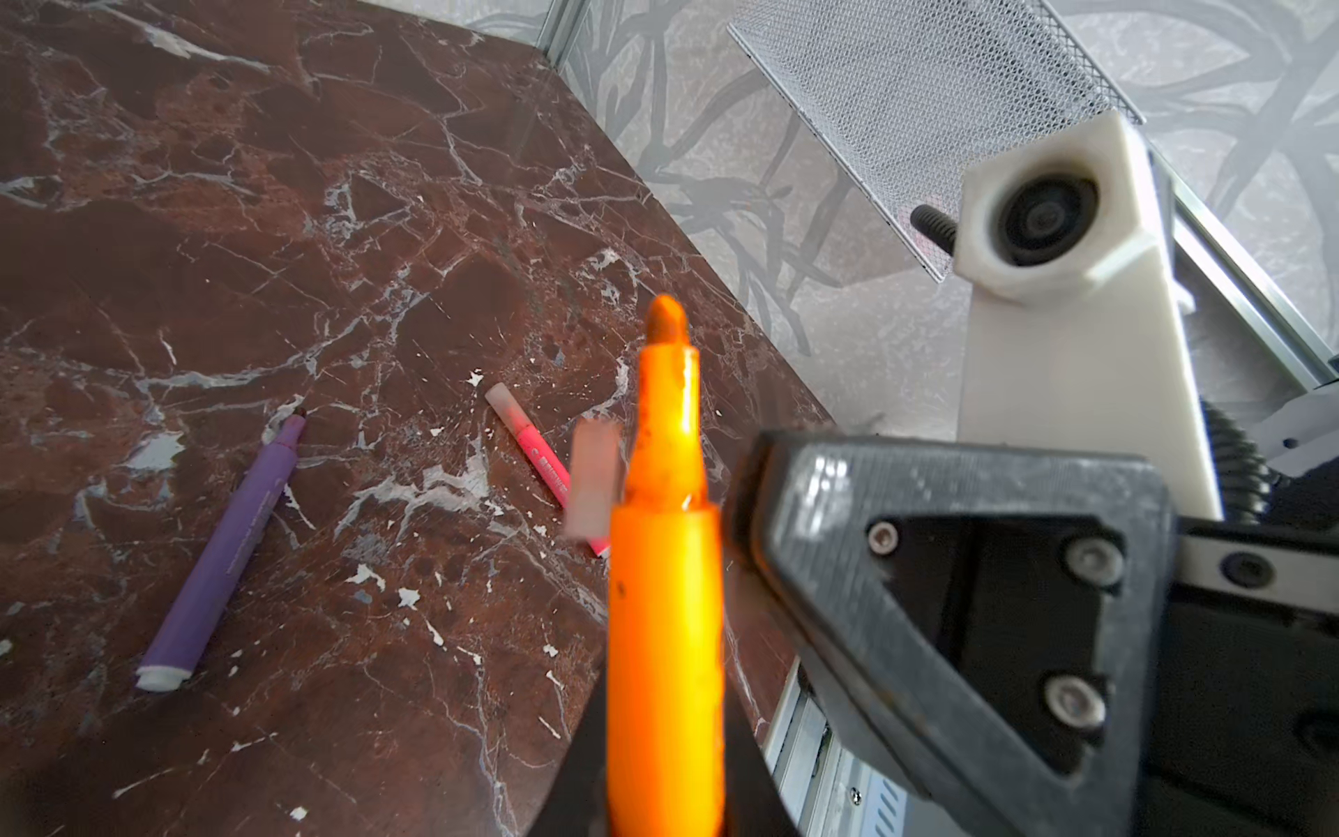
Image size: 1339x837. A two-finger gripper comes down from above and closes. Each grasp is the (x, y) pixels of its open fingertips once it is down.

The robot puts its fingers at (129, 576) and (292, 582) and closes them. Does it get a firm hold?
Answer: Yes

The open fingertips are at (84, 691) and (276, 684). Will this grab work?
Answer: No

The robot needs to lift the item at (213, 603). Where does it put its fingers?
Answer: [[188, 520], [292, 540]]

